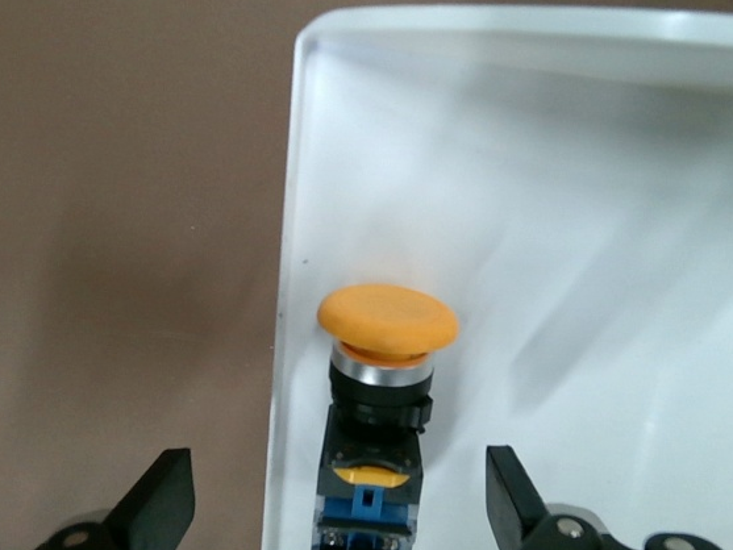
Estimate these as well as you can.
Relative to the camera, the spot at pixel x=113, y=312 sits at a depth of 399 millimeters.
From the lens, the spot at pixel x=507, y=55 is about 208 millimeters away.
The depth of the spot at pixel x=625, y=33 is 118 millimeters.
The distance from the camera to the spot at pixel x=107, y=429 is 435 millimeters.
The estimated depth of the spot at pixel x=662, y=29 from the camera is 117 millimeters.
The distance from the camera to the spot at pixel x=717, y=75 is 221 millimeters.
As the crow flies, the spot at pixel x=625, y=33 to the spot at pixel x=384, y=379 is 196 millimeters.
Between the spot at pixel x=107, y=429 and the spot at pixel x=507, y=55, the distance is 423 millimeters.
